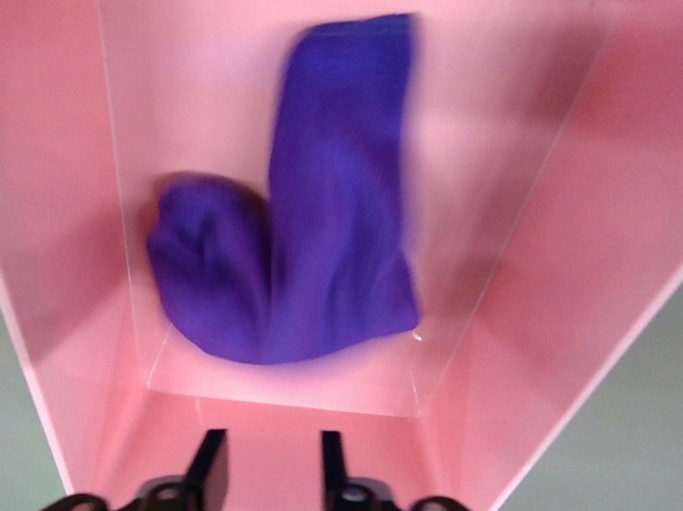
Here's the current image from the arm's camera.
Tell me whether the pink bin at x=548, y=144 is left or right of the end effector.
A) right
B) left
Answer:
A
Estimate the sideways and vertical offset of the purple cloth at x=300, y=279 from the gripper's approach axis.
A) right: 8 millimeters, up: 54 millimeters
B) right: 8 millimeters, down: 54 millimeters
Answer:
A
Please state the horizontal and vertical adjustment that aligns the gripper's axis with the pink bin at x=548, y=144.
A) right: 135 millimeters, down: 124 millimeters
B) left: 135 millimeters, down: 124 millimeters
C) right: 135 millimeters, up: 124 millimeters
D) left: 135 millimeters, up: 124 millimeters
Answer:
C
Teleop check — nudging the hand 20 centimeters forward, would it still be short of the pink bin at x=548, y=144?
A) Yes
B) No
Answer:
B
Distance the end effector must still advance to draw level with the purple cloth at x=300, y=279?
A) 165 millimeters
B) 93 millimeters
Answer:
B
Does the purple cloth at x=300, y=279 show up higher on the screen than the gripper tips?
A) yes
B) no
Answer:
A
